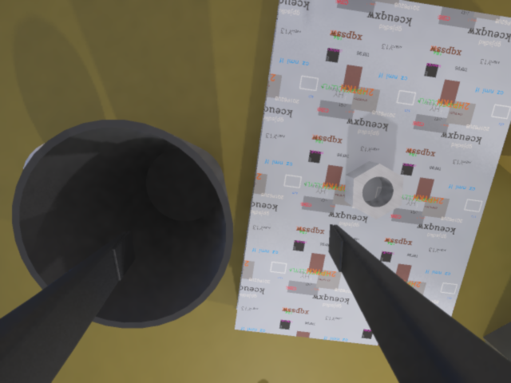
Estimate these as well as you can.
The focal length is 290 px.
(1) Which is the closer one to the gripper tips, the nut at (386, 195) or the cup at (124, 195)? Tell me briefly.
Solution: The cup is the closer one.
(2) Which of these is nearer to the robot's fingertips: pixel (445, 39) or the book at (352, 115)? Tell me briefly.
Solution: The book at (352, 115) is nearest.
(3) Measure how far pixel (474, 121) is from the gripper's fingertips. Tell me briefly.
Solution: Pixel (474, 121) is 18.3 cm away.
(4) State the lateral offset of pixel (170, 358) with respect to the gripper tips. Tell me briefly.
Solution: Best guess: 6.3 cm left.
